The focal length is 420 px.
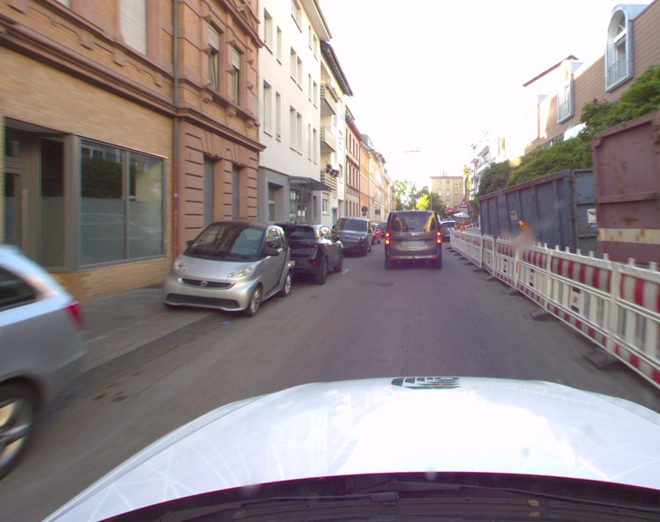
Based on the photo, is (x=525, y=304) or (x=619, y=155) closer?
(x=619, y=155)

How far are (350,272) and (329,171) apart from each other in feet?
53.1

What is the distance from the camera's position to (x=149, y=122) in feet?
33.2

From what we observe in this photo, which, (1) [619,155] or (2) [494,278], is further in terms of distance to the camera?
(2) [494,278]

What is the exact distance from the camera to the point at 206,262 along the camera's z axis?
7487 millimetres

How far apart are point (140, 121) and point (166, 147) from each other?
104 cm

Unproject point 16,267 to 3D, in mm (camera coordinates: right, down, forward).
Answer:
(-2022, 17, 3311)

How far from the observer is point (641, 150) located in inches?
149

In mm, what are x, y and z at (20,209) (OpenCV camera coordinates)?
(-4925, -901, 8048)

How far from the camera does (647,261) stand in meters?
3.92

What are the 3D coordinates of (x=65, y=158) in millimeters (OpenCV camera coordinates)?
(-4405, -1780, 8158)

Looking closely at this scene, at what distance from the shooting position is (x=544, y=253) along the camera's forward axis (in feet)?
20.9

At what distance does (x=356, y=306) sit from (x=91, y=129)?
19.0 ft

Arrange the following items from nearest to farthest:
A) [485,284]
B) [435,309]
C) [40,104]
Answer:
1. [435,309]
2. [40,104]
3. [485,284]

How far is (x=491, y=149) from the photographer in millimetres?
47251

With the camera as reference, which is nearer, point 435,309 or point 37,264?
point 37,264

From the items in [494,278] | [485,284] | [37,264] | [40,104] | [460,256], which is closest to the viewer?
[37,264]

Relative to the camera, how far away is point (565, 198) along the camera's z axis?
6.36 meters

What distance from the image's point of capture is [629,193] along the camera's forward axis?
400 cm

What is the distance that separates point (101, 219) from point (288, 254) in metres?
3.44

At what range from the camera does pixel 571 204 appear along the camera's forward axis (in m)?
6.22

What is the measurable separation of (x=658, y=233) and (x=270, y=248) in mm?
6218

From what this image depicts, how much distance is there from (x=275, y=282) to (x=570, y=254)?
556 centimetres
